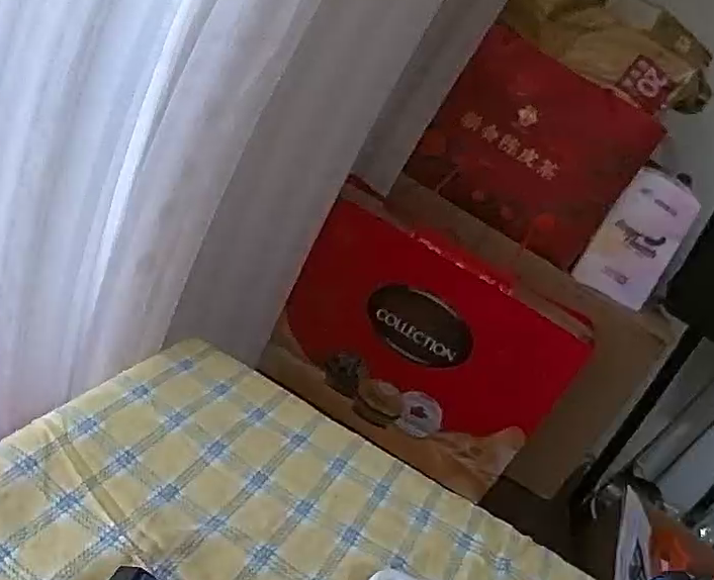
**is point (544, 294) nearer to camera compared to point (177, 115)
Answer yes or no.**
No.

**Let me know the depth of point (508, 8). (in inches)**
Estimated at 25.8 inches.

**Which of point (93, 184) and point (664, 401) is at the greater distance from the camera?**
It would be point (664, 401).

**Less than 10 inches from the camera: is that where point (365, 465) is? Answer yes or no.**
No.

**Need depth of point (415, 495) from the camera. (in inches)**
I'd estimate 14.3 inches.

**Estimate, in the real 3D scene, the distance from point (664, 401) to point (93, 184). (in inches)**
roughly 40.4 inches

